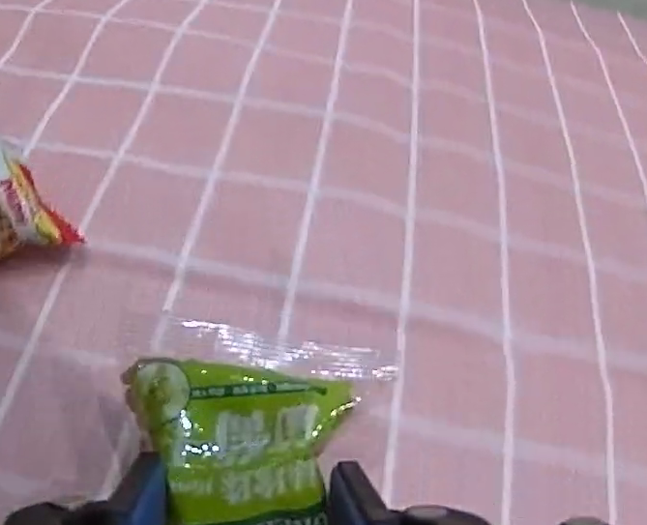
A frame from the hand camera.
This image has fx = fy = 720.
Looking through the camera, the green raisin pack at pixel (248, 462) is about 13.0 cm away.
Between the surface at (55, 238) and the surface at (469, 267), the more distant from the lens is the surface at (469, 267).
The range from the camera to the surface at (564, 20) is 43.1 cm.
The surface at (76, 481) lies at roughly 18.3 cm from the camera.
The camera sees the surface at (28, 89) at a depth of 29.0 cm.
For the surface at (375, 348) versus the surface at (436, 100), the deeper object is the surface at (436, 100).
